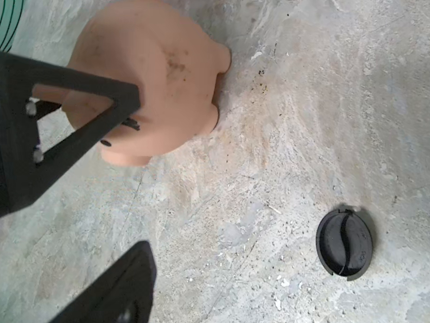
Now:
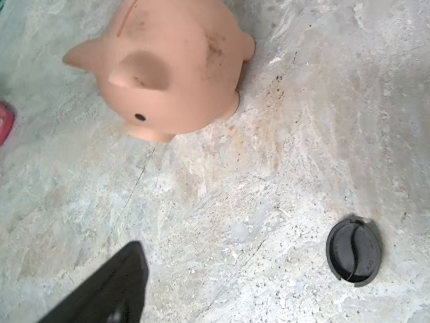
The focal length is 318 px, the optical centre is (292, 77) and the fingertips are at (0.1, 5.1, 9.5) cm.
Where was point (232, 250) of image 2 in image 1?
[226, 254]
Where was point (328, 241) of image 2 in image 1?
[318, 235]
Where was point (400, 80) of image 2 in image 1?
[380, 57]
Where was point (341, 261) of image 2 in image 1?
[333, 254]
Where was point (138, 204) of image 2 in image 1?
[137, 217]
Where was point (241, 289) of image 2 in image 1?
[237, 294]
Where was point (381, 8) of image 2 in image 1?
out of view
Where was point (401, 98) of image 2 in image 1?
[382, 76]
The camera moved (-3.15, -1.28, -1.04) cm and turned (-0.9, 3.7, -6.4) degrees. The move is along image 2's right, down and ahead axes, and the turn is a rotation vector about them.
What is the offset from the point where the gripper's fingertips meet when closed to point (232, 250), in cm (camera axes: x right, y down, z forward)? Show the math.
Same point in image 1: (226, 254)
Lens distortion: small
With the camera's turn undone = (226, 254) rotated by (0.9, -3.7, 6.4) degrees = (186, 241)
Disparity in x = 186 - 232 = -46 px
Pixels from centre = 186 - 292 = -106 px
Depth = (focal length · move right - pixels from centre · move ahead) / disparity = (318 · (-3.15) - (-106) · (-1.04)) / (-46) = (-1001.7 - 110.24) / (-46) = -1111.94 / (-46) = 24.2 cm
Right of the camera ≈ -4.6 cm
Down from the camera ≈ 12.3 cm
From the fingertips = (right, down, depth) - fingertips = (-4.6, 12.3, 24.2) - (0.1, 5.1, 9.5) = (-4.7, 7.2, 14.7) cm
Between the fingers? no
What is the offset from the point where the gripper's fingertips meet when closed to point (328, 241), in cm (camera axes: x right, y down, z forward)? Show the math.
Same point in image 1: (318, 235)
Lens distortion: small
With the camera's turn undone = (318, 235) rotated by (0.9, -3.7, 6.4) degrees = (280, 229)
Disparity in x = 280 - 328 = -48 px
Pixels from centre = 280 - 292 = -12 px
Depth = (focal length · move right - pixels from centre · move ahead) / disparity = (318 · (-3.15) - (-12) · (-1.04)) / (-48) = (-1001.7 - 12.48) / (-48) = -1014.18 / (-48) = 21.1 cm
Right of the camera ≈ 2.4 cm
Down from the camera ≈ 10.1 cm
From the fingertips = (right, down, depth) - fingertips = (2.4, 10.1, 21.1) - (0.1, 5.1, 9.5) = (2.3, 5.0, 11.6) cm
Between the fingers? no
